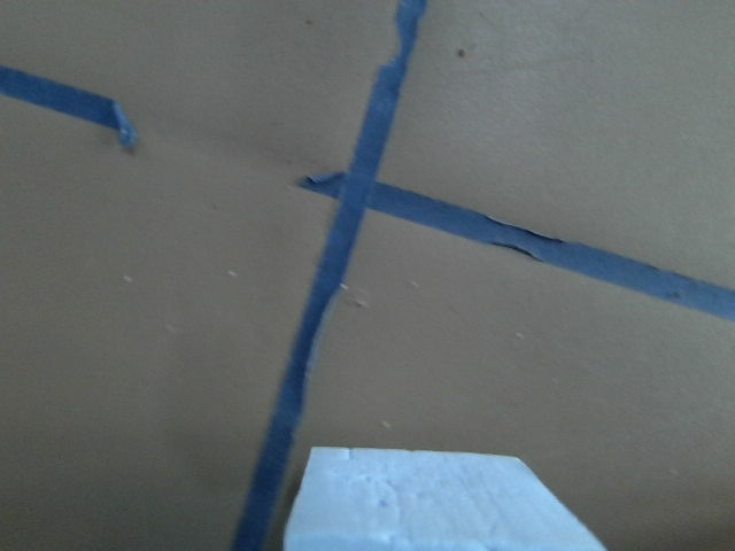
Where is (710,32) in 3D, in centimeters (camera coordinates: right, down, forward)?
(12.0, -8.5, 18.6)

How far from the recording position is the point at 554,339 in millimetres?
177

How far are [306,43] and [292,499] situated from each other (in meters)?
0.156

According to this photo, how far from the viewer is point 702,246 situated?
0.589 feet

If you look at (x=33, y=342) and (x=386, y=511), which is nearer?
(x=386, y=511)

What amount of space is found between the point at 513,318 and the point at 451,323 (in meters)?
0.021

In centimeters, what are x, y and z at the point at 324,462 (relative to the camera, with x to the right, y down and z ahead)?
(-1.4, 5.7, 16.1)

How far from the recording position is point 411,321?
0.178 meters

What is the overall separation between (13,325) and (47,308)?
13 millimetres

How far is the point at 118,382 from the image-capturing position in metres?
0.177

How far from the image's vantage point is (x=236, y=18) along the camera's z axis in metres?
0.187

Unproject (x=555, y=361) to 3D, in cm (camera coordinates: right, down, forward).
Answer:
(6.2, 2.9, 17.7)

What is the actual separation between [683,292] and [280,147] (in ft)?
0.477

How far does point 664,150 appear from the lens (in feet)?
0.599

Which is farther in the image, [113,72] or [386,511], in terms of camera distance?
[113,72]

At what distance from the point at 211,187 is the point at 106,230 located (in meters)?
0.039

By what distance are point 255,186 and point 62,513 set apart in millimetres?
125

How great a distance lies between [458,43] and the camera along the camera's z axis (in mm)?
186

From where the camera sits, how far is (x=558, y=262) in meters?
0.180

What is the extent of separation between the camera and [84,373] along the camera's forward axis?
0.177m

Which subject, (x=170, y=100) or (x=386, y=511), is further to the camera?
(x=170, y=100)
